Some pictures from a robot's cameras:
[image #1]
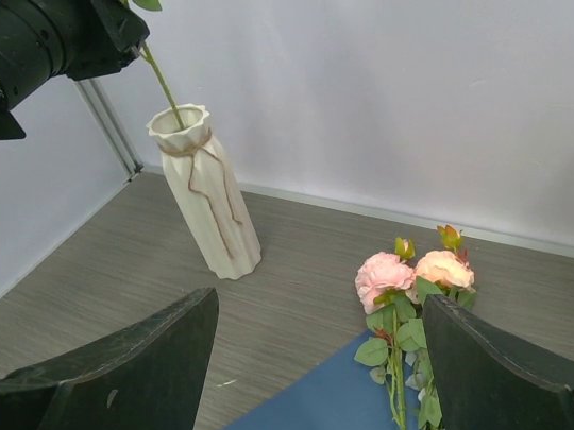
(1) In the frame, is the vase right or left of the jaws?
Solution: left
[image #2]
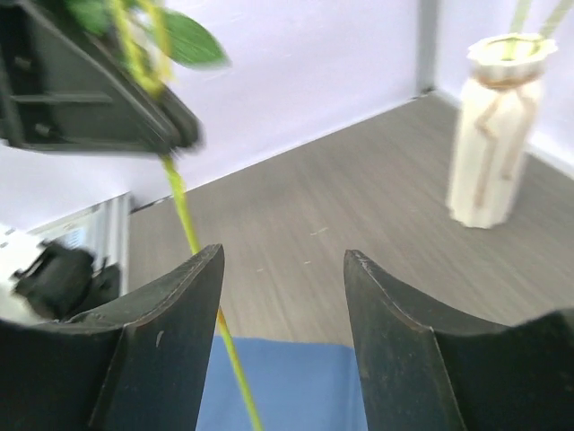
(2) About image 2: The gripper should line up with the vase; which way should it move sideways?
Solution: right
